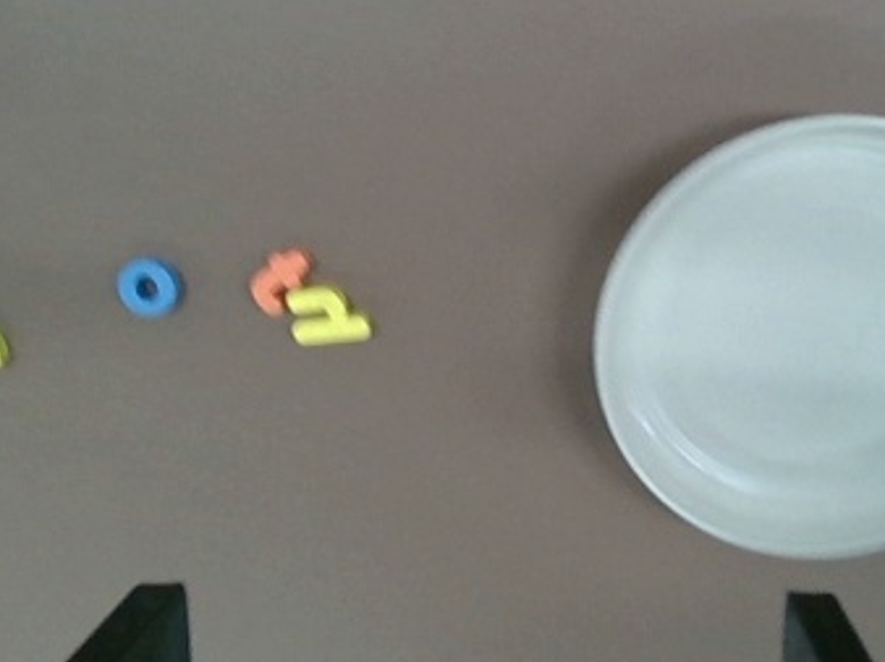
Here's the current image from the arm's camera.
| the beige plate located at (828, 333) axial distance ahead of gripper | 28.2 cm |
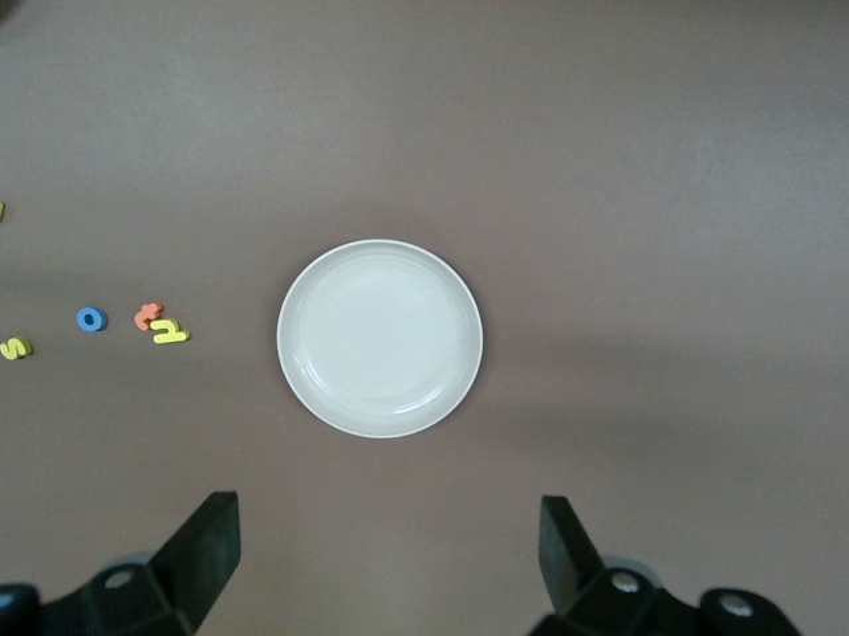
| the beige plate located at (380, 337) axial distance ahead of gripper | 35.4 cm |
